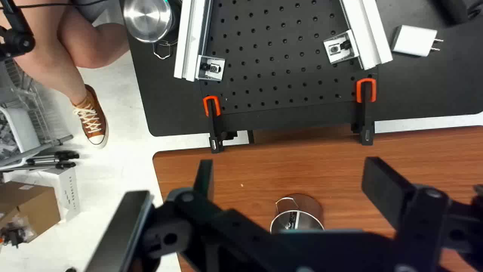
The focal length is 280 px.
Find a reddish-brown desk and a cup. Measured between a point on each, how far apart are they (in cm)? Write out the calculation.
Reddish-brown desk: at (320, 170), depth ≈ 50.9 cm
Cup: at (307, 205), depth ≈ 49.5 cm
Difference in the image plane ≈ 6.7 cm
Depth difference = 50.9 - 49.5 = 1.4 cm
Total distance = √(difference in the image plane² + depth difference²) = √(6.7² + 1.4²) = 6.8 cm
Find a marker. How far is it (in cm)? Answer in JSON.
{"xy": [293, 221], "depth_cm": 47.1}
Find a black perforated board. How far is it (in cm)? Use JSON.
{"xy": [264, 49], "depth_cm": 48.5}
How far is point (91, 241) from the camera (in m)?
2.037
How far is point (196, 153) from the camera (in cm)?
57.4
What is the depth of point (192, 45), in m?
0.488
